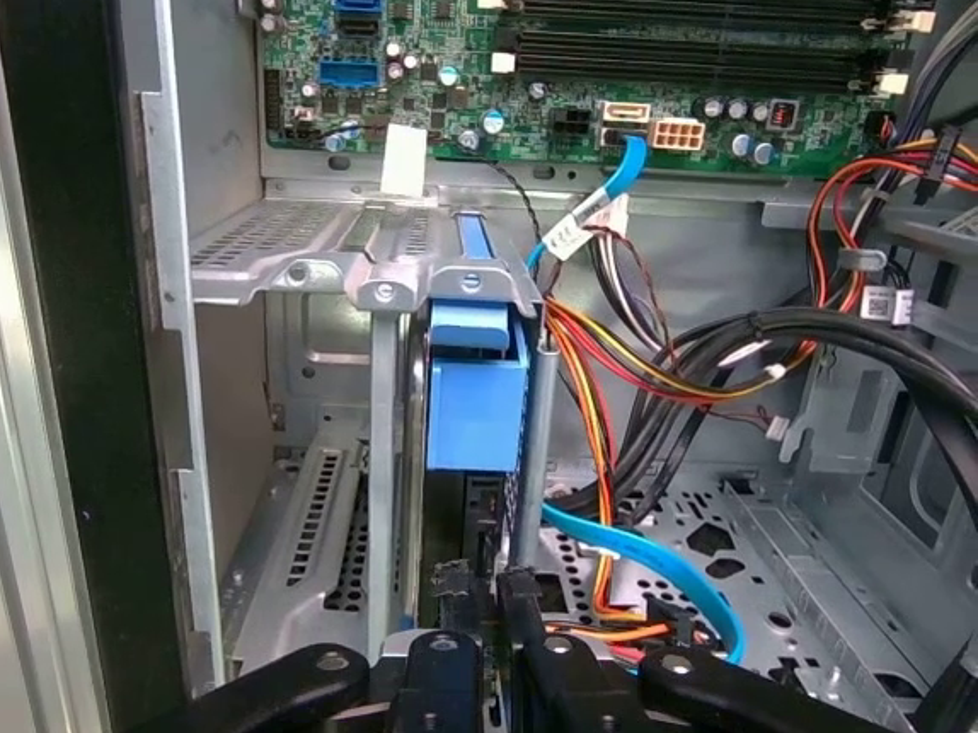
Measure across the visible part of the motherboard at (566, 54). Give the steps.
Actual size ≈ 24.0 cm
Edges: (259, 54), (910, 54)
Size in pixels = 910 − 259 = 651 px
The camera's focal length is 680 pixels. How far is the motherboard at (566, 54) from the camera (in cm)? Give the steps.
Distance from the camera = focal length × actual size / size in pixels = 680 × 24.0 / 651 = 25.1 cm
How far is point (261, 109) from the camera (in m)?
0.269
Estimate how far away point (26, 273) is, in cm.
12.5
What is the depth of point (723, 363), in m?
0.260
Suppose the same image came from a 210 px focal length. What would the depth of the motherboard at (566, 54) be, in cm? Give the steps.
Distance from the camera = focal length × actual size / size in pixels = 210 × 24.0 / 651 = 7.7 cm
